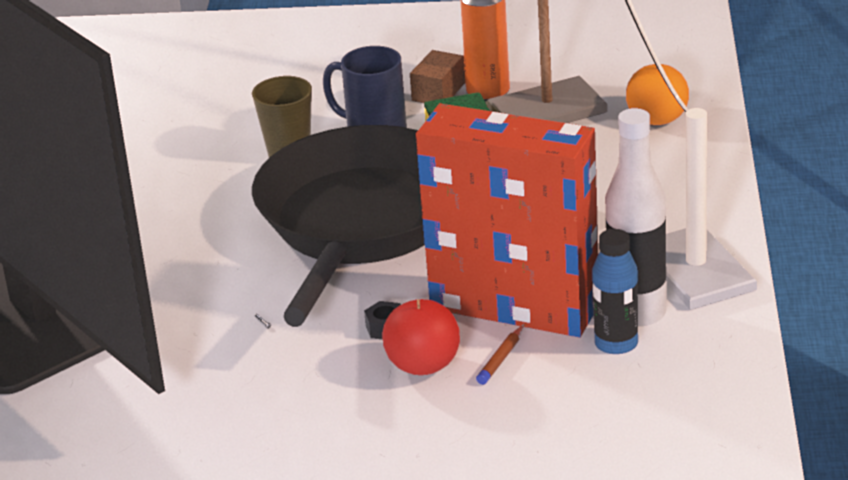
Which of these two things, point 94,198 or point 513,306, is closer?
point 94,198

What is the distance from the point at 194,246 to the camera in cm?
244.6

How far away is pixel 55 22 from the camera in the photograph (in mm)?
1961

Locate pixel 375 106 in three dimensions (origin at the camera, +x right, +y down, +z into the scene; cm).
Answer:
(-5.5, -15.2, 253.9)

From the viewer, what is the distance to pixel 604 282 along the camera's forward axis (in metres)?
2.187

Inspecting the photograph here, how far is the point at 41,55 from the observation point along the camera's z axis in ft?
6.588

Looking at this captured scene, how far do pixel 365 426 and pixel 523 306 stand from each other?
22.0cm

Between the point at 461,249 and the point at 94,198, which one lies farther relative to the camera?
the point at 461,249

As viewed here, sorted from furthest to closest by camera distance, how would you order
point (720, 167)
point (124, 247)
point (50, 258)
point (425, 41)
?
point (425, 41) > point (720, 167) > point (50, 258) > point (124, 247)

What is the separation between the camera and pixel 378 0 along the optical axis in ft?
14.218

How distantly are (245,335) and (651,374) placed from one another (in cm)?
42.2

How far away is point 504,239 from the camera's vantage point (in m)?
2.227

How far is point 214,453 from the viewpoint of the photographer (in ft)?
7.031

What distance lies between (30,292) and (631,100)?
0.730 metres

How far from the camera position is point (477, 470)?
2096 mm

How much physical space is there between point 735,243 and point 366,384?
44.5cm

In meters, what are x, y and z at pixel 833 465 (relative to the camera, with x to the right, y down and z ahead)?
(0.568, 0.313, 3.091)

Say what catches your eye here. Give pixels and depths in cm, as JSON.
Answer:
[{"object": "marker", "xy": [499, 356], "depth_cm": 222.3}, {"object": "mug", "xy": [369, 87], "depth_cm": 252.5}]
